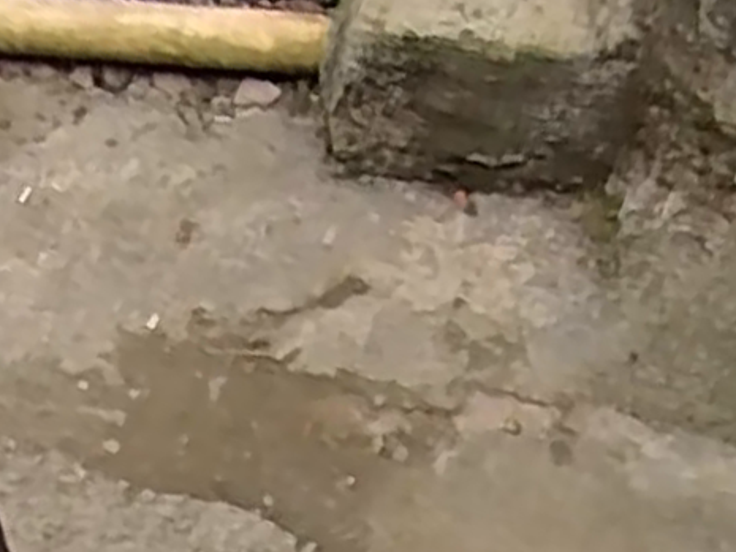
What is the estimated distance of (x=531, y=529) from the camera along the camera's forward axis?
1611 mm

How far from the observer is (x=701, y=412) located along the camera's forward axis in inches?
67.01

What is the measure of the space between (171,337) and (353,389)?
308mm

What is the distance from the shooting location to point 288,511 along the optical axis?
1632 millimetres

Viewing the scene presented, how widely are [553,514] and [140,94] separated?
1101 mm

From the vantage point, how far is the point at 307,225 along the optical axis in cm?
197.2

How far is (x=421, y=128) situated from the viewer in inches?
74.39

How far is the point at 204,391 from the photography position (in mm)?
1776

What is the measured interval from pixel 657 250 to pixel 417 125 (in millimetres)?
439

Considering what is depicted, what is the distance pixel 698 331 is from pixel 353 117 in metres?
0.659

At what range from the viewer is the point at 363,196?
1991 millimetres

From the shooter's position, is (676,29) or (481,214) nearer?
(676,29)

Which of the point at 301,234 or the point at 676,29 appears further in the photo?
the point at 301,234

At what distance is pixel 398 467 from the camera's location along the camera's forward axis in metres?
1.666

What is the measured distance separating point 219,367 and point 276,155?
41.4 cm

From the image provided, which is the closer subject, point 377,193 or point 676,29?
point 676,29

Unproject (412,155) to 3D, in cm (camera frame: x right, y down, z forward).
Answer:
(7.5, -20.3, 193.2)

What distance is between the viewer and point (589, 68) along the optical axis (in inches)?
70.54

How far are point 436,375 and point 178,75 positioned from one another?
2.562 ft

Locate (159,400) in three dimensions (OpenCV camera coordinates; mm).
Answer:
(-321, 192, 1765)

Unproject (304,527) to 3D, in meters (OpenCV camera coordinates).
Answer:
(-0.090, 0.357, 1.621)
